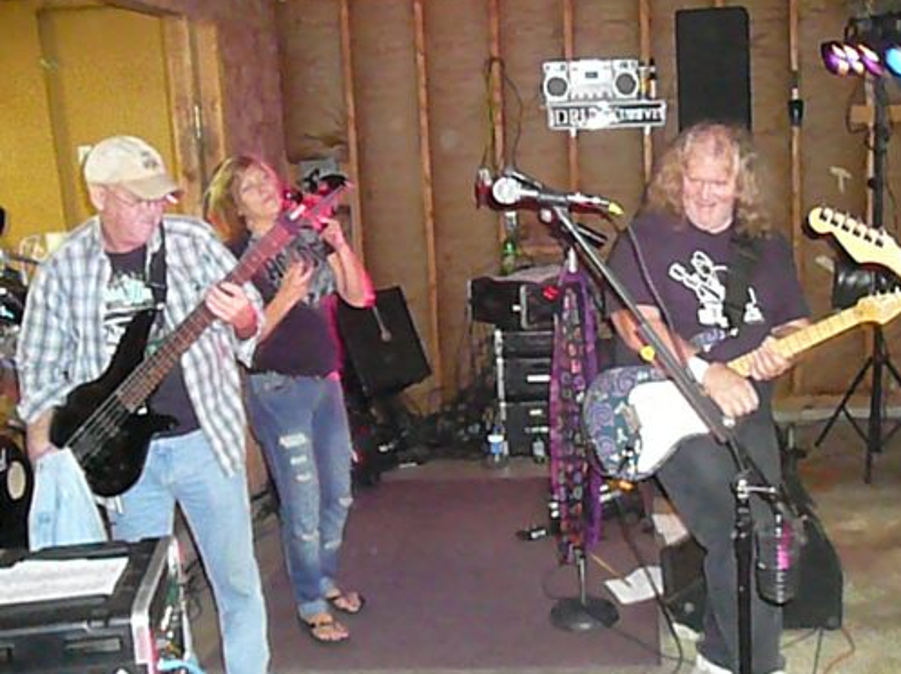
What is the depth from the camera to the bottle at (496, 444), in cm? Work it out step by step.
Opposite edges: (496, 421), (498, 466)
Real size across the view ≈ 23.1 cm
Apparent size = √((498 − 496)² + (466 − 421)²) = 45 px
Focal length ≈ 1170 px
Depth = focal length × real size ÷ apparent size = 1170 × 23.1 ÷ 45 = 600.6 cm
